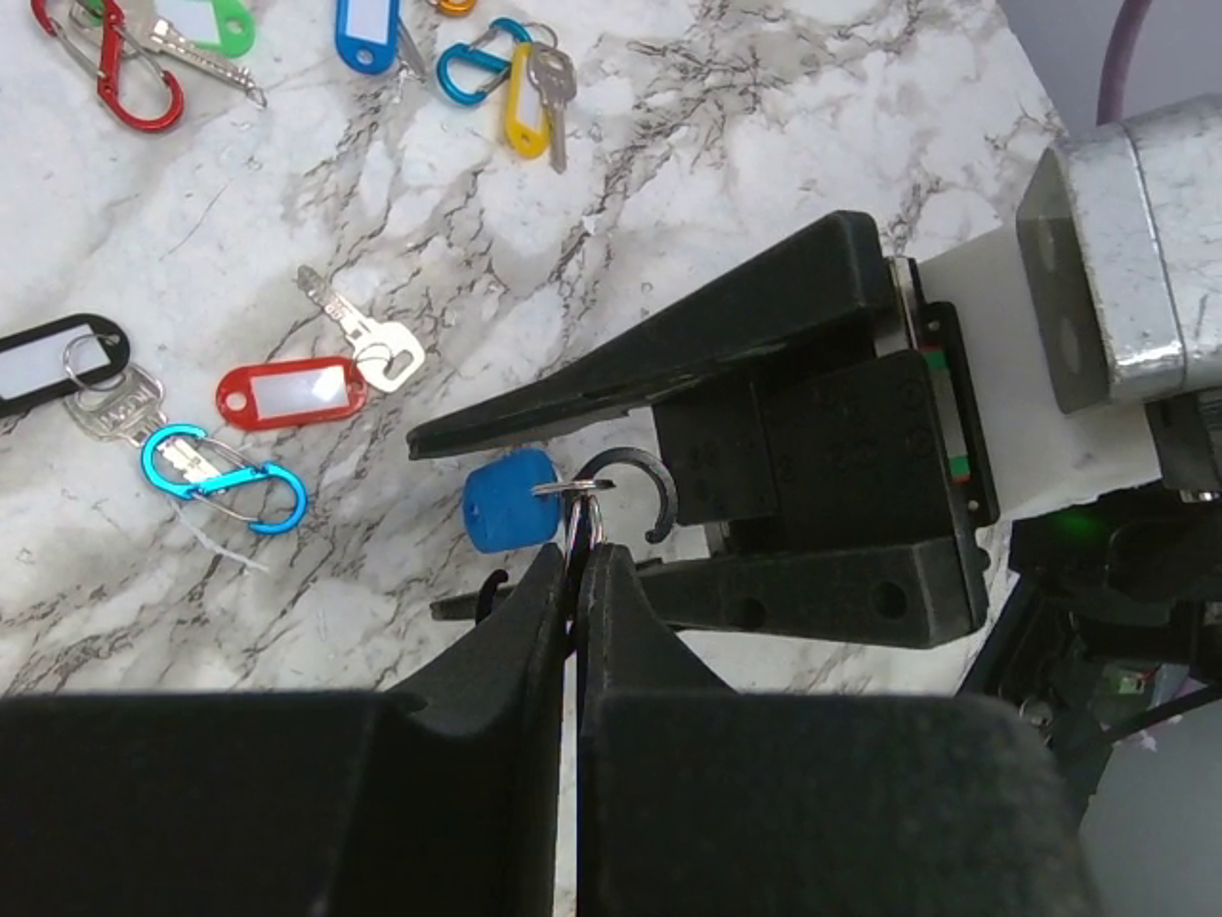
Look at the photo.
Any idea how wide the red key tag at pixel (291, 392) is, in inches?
0.8in
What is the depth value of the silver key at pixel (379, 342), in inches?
10.6in
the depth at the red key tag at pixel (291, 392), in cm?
25.5cm
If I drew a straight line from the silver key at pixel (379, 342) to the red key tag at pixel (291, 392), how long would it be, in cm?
3.5cm
